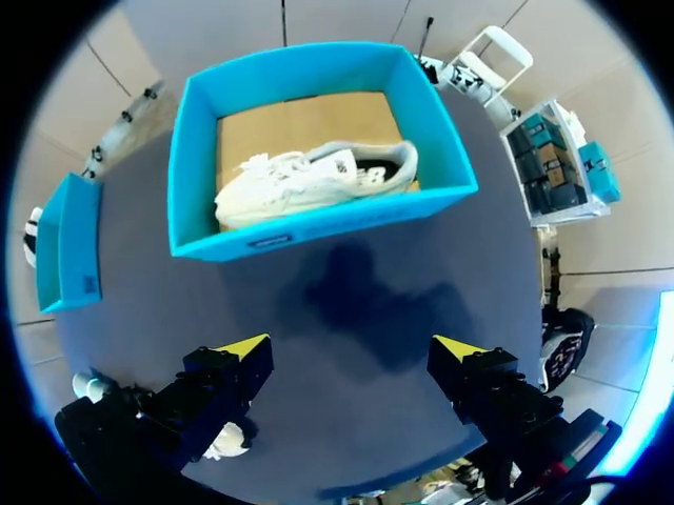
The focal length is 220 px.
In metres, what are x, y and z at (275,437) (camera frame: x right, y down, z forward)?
(-0.149, 0.349, 0.310)

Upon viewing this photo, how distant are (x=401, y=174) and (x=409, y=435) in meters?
0.492

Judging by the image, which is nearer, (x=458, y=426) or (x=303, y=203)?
(x=303, y=203)

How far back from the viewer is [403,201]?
22.3 cm

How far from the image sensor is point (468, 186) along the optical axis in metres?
0.239

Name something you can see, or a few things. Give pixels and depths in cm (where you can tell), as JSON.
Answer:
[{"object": "shoebox", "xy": [315, 227]}, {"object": "shoe", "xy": [306, 180], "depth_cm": 24.6}]

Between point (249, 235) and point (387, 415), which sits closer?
point (249, 235)

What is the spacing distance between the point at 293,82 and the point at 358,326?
17.69 inches

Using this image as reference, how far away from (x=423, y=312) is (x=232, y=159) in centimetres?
43.6

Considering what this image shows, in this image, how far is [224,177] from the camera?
0.322m

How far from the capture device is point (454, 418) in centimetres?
36.6

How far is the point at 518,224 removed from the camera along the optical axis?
417 mm

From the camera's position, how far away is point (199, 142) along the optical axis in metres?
0.258

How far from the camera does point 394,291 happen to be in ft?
1.179

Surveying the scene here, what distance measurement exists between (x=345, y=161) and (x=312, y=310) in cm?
22.5

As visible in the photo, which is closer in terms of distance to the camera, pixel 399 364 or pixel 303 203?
pixel 303 203

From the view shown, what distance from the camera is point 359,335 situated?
347 millimetres

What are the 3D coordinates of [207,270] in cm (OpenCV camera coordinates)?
(-24.1, 2.1, 31.5)
